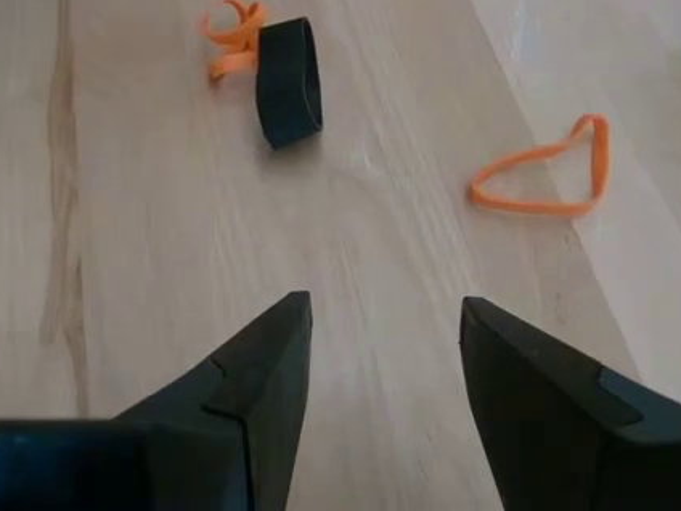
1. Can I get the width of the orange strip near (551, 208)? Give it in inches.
1.3
